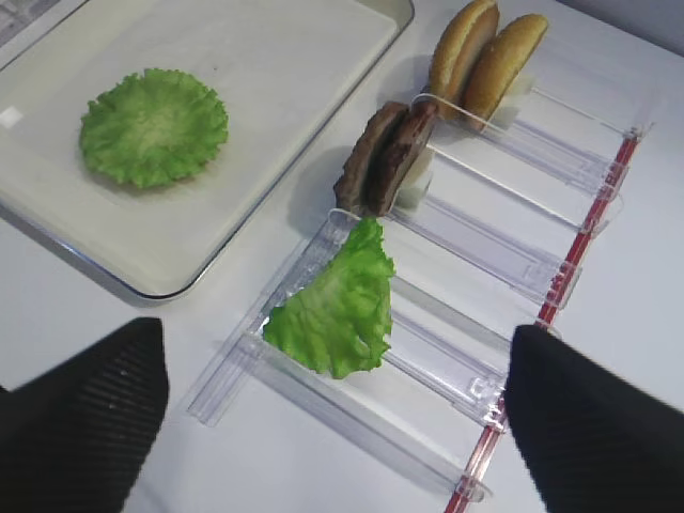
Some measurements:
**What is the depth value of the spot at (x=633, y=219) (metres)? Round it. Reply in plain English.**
Close to 0.42 meters.

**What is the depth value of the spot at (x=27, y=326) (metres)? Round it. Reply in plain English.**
Close to 0.37 meters.

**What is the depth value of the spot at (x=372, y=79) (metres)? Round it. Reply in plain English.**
Close to 0.48 meters.

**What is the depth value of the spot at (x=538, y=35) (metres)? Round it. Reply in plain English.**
Close to 0.38 meters.

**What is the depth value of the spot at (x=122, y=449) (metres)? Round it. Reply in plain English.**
Close to 0.10 meters.

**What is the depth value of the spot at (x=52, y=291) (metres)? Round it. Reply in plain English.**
Close to 0.38 meters.

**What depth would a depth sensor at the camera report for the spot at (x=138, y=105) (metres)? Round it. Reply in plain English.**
Approximately 0.43 meters.

